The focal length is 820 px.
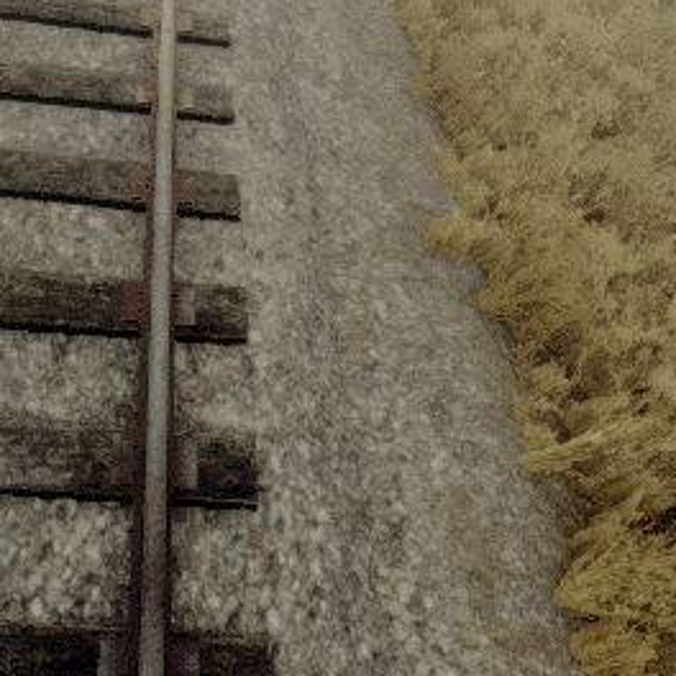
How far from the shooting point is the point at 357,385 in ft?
14.9

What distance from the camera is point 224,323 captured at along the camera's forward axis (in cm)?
430

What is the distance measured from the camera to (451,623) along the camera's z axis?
12.2 ft

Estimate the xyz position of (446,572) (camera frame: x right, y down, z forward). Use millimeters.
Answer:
(479, 1106, 3896)

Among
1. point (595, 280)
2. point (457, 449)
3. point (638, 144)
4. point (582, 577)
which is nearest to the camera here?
point (582, 577)

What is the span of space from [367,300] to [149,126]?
5.96 feet

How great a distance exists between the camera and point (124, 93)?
216 inches

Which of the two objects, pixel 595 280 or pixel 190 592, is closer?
pixel 190 592

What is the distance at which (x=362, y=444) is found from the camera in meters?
4.27

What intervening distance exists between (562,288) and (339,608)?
2.63m

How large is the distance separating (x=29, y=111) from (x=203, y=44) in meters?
1.58

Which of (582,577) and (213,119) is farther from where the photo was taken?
(213,119)

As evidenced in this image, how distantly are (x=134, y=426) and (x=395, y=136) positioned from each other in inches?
136

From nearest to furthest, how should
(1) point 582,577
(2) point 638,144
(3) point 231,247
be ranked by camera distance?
(1) point 582,577 → (3) point 231,247 → (2) point 638,144

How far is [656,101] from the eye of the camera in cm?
789

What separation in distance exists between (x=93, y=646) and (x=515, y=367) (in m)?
3.14

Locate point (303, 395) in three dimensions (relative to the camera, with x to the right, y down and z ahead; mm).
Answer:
(-205, 305, 4225)

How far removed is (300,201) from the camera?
540 cm

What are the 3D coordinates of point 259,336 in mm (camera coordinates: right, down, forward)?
(-445, 2, 4379)

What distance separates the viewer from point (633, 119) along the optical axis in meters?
7.77

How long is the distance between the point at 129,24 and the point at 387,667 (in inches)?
192

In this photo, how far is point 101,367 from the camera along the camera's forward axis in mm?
3955

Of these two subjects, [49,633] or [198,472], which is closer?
[49,633]
